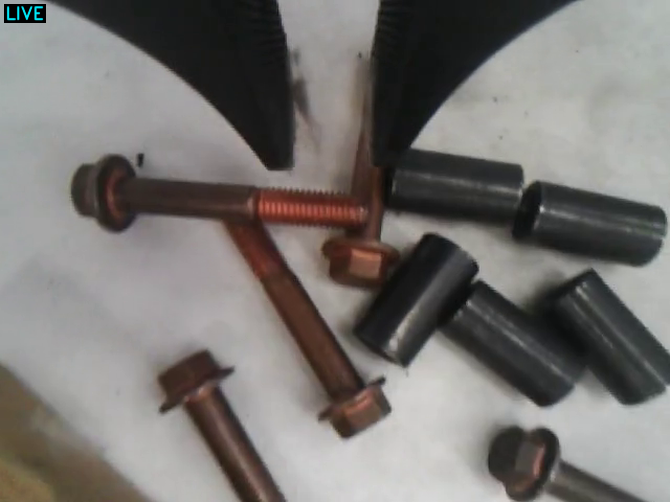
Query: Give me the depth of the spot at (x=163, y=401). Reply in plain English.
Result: Roughly 0.133 m from the viewpoint.
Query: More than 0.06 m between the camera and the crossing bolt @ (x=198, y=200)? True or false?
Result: True.
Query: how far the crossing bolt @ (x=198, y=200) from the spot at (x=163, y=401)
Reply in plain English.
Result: Close to 0.053 m.
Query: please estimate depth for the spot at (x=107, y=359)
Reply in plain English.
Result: Approximately 0.135 m.
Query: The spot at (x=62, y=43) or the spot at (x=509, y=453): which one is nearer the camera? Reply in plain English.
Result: The spot at (x=509, y=453) is nearer.
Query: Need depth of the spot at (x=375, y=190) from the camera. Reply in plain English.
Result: Roughly 0.133 m from the viewpoint.
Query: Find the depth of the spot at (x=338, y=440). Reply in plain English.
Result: Maybe 0.134 m.
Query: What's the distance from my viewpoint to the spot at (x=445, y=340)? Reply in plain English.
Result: Looks like 0.139 m.
